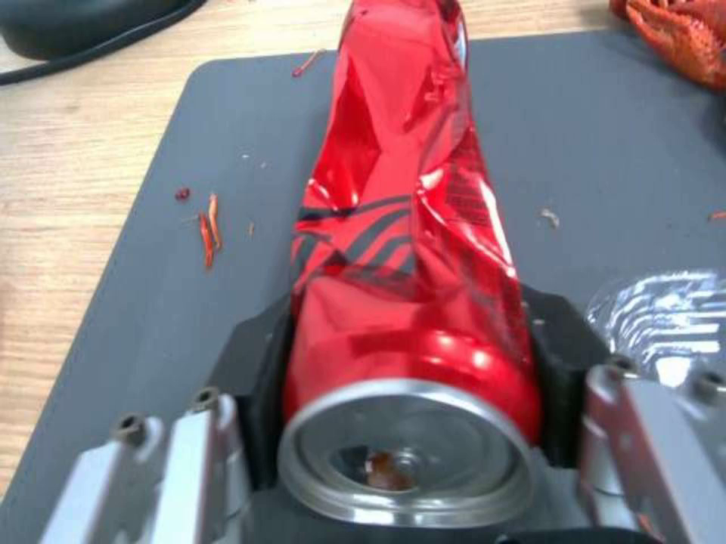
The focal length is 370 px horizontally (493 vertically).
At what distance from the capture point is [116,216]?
0.659 ft

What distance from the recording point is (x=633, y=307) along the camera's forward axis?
14.2 centimetres

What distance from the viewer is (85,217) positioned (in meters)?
0.201

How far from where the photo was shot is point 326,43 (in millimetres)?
278

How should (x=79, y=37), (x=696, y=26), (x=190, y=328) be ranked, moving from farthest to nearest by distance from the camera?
(x=79, y=37)
(x=696, y=26)
(x=190, y=328)

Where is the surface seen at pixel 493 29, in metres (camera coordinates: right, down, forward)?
(0.095, -0.137, 0.270)

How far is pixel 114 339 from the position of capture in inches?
6.32

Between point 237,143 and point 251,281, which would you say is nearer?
point 251,281

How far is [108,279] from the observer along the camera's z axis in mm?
178

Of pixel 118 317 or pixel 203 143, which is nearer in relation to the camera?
pixel 118 317

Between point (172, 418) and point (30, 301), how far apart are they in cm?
9.7

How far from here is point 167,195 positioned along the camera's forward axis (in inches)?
8.02

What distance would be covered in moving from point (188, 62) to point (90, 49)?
78 millimetres

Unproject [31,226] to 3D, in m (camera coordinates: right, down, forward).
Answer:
(-0.178, -0.022, 0.200)

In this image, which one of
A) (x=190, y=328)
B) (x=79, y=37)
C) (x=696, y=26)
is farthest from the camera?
(x=79, y=37)

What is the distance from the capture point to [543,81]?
0.757 feet

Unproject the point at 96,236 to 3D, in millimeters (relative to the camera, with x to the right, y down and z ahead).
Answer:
(-138, -17, 193)

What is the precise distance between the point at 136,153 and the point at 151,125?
22 mm

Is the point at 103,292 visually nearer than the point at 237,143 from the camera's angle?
Yes

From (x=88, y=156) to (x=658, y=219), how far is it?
0.311 metres

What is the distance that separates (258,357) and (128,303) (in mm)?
103

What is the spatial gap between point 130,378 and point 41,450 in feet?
0.109

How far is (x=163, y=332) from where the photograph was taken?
0.160 metres
